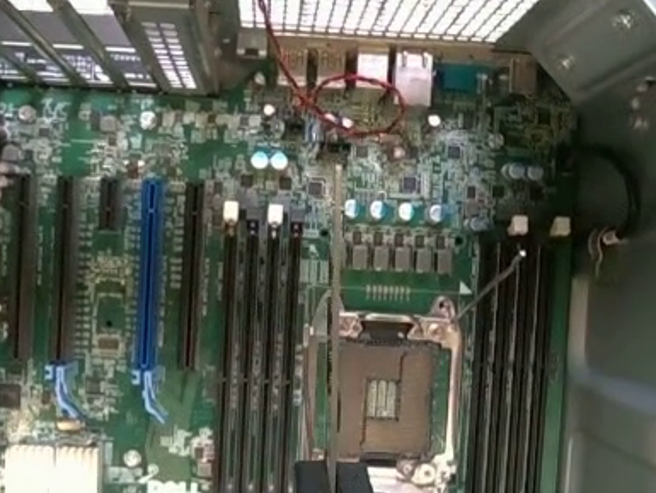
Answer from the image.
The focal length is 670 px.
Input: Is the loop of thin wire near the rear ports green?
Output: No, the loop of thin wire is red.
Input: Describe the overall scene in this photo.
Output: The photo looks down into an open computer case with a green motherboard inside. A metal-framed square socket sits between two groups of long dark slots, with a row of expansion slots on the left. Ports line the back edge beneath a perforated metal panel.
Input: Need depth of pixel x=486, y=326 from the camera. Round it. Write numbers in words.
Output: thirty-four centimetres
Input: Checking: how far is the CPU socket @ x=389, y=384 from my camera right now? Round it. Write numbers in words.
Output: thirty-three centimetres
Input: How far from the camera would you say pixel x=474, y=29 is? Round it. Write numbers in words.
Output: twenty-nine centimetres
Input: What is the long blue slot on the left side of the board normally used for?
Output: It is normally used for plugging in an expansion card, such as a graphics card.
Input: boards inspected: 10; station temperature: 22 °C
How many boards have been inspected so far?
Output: 10 boards
